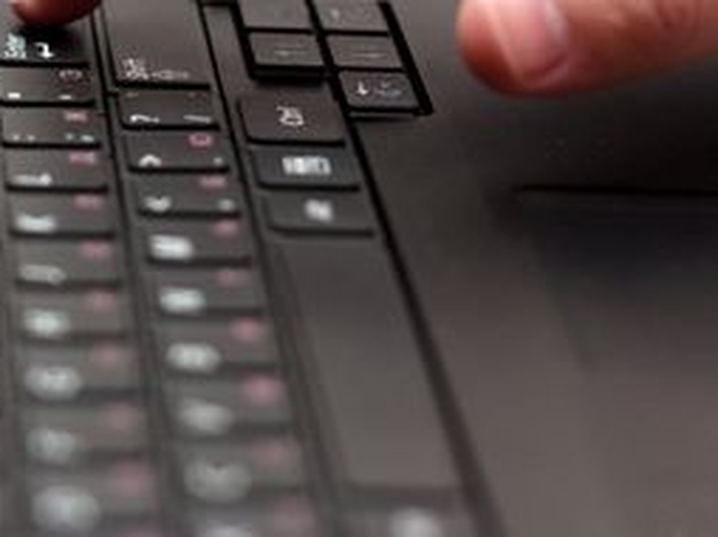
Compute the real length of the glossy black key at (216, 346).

0.6 inches

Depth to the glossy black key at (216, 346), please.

13.6 inches

